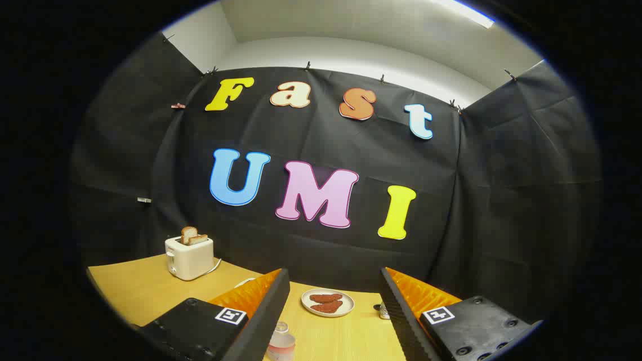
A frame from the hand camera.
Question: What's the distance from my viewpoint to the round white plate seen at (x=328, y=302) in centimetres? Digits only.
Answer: 53.8

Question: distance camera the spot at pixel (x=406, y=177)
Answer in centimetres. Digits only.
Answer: 85.5

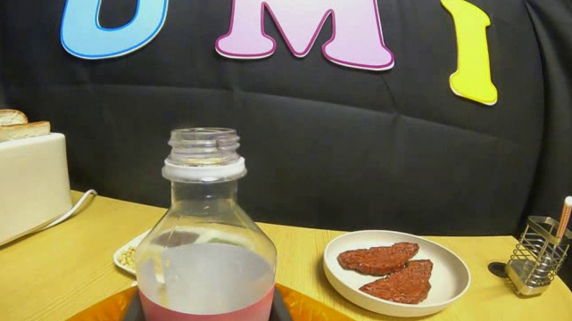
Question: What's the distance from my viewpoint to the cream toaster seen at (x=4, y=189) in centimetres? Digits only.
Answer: 24.8

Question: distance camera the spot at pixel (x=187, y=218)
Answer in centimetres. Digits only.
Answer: 10.2

